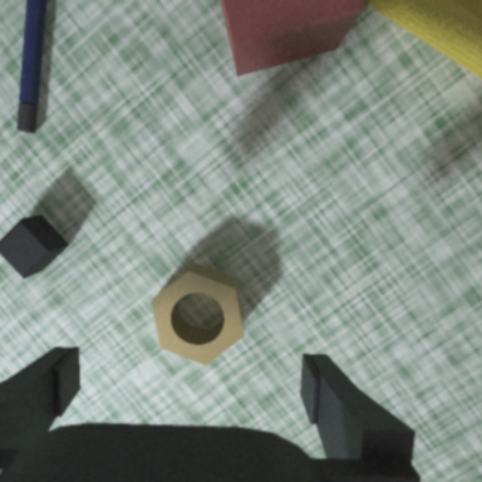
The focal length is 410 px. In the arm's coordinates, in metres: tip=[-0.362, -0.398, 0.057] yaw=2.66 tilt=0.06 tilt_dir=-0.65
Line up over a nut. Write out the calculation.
Nut: at (190, 335)
Going straight down, the gripper lands at: (208, 313)
Error right in the image ≈ -0.007 m
Error up in the image ≈ -0.007 m
Image right, in the arm's axes = (cos(yaw), sin(yaw)) = (cos(2.66), sin(2.66)) = (-0.886, 0.463)
Image up, in the arm's axes = (-sin(yaw), cos(yaw)) = (-0.463, -0.886)
Move = error right × image right + error up × image up = -0.007 × (-0.886, 0.463) + (-0.007) × (-0.463, -0.886) = (0.009, 0.003) m
New position = tip + move = (-0.362, -0.398) + (0.009, 0.003) = (-0.353, -0.395) m
Distance to move = √(0.009² + 0.003²) = 0.009 m
Already lined up (within 0.02 m)? 0.009 < 0.02, so yes
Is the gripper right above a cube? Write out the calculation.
Cube: at (32, 245)
Going straight down, the gripper lands at: (208, 313)
Error right in the image ≈ -0.079 m
Error up in the image ≈ 0.034 m
Image right, in the arm's axes = (cos(yaw), sin(yaw)) = (cos(2.66), sin(2.66)) = (-0.886, 0.463)
Image up, in the arm's axes = (-sin(yaw), cos(yaw)) = (-0.463, -0.886)
Move = error right × image right + error up × image up = -0.079 × (-0.886, 0.463) + 0.034 × (-0.463, -0.886) = (0.054, -0.067) m
New position = tip + move = (-0.362, -0.398) + (0.054, -0.067) = (-0.308, -0.465) m
Distance to move = √(0.054² + (-0.067)²) = 0.086 m
Lined up (within 0.02 m)? 0.086 ≥ 0.02, so no
